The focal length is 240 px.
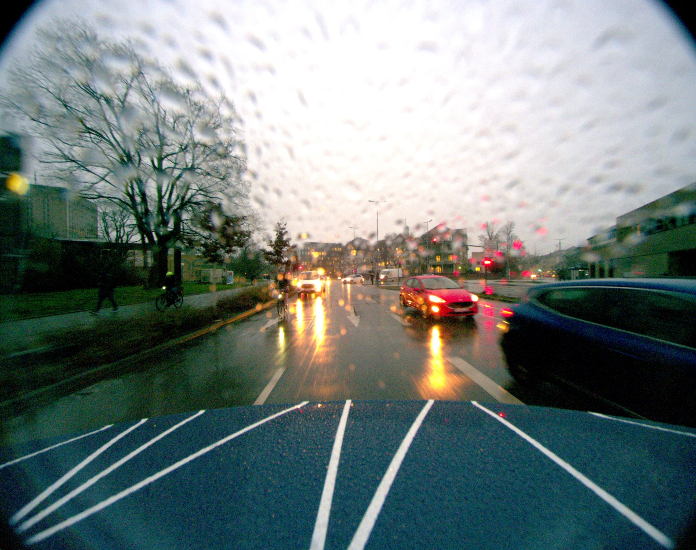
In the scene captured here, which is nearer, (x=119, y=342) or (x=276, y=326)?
(x=119, y=342)

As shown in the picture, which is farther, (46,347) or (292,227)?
(292,227)

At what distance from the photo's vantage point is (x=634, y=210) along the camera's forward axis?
24351 millimetres

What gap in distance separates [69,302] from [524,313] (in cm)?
1848

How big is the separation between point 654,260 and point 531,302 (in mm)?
30444

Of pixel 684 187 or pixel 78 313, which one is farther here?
pixel 684 187

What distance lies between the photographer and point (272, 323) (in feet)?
29.6

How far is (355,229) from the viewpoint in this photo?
5663cm

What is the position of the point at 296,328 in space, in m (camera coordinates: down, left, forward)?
(1.67, 1.74, 8.10)

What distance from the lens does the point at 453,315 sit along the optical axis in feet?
24.3

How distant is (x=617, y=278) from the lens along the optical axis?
27660 mm

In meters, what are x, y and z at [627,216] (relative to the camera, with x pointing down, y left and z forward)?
(-6.40, -29.20, 25.66)

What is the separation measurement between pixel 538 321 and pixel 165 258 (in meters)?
29.3

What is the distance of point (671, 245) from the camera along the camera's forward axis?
763 inches

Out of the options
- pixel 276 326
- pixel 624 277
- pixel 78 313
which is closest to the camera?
pixel 276 326

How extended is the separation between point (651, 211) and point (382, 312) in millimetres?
28931

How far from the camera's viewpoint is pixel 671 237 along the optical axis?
1932 centimetres

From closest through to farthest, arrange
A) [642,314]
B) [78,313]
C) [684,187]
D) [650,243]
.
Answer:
[642,314], [78,313], [684,187], [650,243]

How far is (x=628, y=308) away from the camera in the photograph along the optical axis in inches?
87.3

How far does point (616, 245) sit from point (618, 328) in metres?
38.2

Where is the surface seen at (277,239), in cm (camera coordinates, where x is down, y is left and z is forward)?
(-329, 615, 2093)

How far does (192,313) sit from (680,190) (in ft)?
109

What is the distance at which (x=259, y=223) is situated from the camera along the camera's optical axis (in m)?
23.7
